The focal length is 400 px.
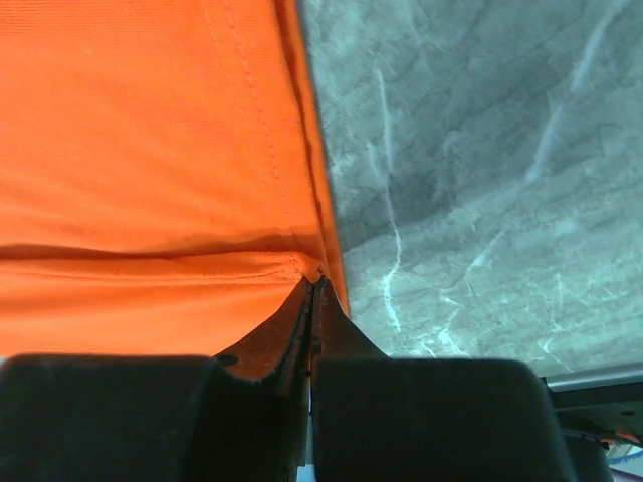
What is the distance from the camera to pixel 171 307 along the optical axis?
0.183 meters

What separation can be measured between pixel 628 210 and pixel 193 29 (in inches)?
5.39

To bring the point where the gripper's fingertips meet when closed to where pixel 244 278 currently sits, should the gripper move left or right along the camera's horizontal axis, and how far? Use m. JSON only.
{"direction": "left", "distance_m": 0.030}

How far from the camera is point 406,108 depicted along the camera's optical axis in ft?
0.353

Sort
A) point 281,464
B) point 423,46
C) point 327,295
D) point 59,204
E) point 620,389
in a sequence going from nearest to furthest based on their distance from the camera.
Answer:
point 281,464, point 423,46, point 327,295, point 59,204, point 620,389

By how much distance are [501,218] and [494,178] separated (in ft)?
0.060

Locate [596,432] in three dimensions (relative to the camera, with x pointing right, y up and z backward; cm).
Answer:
(15.5, -11.3, -22.7)

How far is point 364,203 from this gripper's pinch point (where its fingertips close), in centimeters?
3.8

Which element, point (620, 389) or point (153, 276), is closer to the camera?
point (153, 276)

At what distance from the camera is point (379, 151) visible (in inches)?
4.67

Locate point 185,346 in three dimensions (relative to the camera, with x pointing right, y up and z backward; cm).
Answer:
(-8.0, -6.0, -21.7)

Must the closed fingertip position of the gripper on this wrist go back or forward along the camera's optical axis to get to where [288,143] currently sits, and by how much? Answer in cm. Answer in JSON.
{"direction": "back", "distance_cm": 3.2}

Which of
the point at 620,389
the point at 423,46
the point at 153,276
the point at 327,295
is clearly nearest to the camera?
the point at 423,46

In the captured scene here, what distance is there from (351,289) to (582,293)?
0.307 feet

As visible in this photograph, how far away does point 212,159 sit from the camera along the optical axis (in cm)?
12.5

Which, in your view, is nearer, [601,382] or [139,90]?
[139,90]

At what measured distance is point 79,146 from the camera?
0.126m

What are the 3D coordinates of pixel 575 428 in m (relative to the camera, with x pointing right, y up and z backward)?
(0.138, -0.107, -0.220)

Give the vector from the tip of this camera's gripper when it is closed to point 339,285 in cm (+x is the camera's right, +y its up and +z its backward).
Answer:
(0.9, -0.2, -2.2)

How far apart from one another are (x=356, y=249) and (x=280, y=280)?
0.114 feet

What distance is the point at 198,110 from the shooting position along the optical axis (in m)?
0.113

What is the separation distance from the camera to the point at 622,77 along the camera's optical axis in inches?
3.70

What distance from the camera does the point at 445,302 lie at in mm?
173

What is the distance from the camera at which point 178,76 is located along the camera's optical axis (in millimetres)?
105

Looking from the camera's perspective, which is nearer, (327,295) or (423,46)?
(423,46)

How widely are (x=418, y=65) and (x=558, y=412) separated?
217 millimetres

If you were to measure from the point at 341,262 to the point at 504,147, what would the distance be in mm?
75
